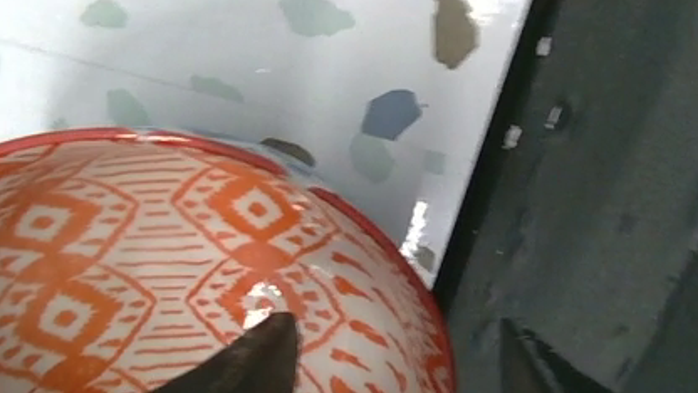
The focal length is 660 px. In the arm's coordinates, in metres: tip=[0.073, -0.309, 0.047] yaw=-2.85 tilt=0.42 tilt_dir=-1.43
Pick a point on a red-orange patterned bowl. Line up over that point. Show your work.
Red-orange patterned bowl: pixel (71, 266)
Going straight down, the gripper lands at: (397, 328)
Error right in the picture ≈ -0.078 m
Error up in the picture ≈ 0.007 m
Picture right, in the arm's axes = (cos(yaw), sin(yaw)) = (cos(-2.85), sin(-2.85)) = (-0.958, -0.287)
Picture up, in the arm's axes = (-sin(yaw), cos(yaw)) = (0.287, -0.958)
Move = error right * picture right + error up * picture up = -0.078 * (-0.958, -0.287) + 0.007 * (0.287, -0.958) = (0.077, 0.016) m
Goal = tip + move = (0.073, -0.309) + (0.077, 0.016) = (0.150, -0.293) m
Distance to move = sqrt(0.077^2 + 0.016^2) = 0.079 m
Lined up before the move (within 0.02 m)? 0.079 >= 0.02, so no
